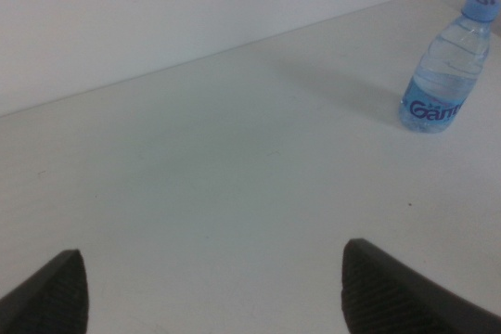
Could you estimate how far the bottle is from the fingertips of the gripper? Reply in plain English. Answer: 45 centimeters away.
